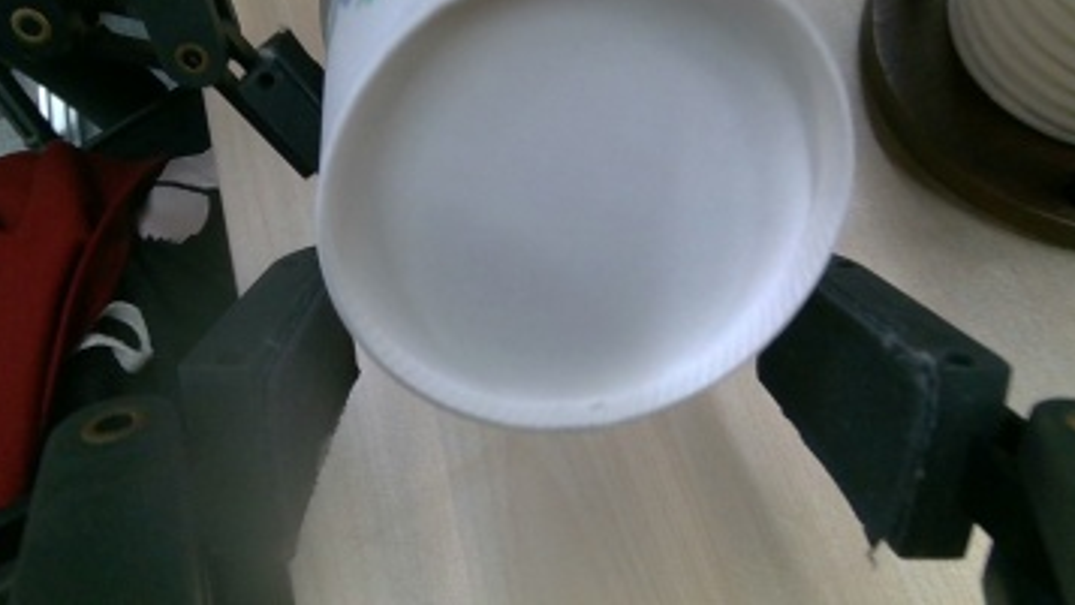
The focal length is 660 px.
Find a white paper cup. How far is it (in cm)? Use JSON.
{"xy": [585, 176], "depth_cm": 6.7}
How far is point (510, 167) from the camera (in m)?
0.065
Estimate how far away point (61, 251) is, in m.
0.249
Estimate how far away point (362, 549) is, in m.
0.171
